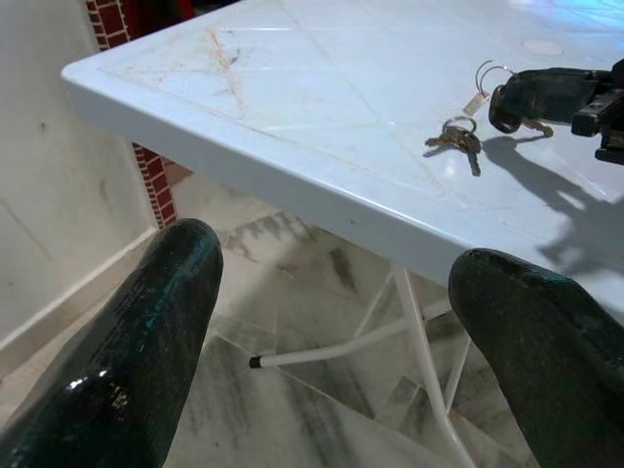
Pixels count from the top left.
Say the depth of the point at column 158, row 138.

Seen from the camera, the point at column 158, row 138 lies at a depth of 33.3cm.

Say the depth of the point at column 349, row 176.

Seen from the camera, the point at column 349, row 176 lies at a depth of 27.3cm.

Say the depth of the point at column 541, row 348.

Seen from the camera, the point at column 541, row 348 lies at a depth of 7.1cm.

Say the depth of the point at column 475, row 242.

Seen from the camera, the point at column 475, row 242 lies at a depth of 23.4cm.

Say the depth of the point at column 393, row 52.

Seen from the camera, the point at column 393, row 52 lies at a depth of 43.5cm.

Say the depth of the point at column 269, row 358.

Seen from the camera, the point at column 269, row 358 lies at a depth of 88.9cm.

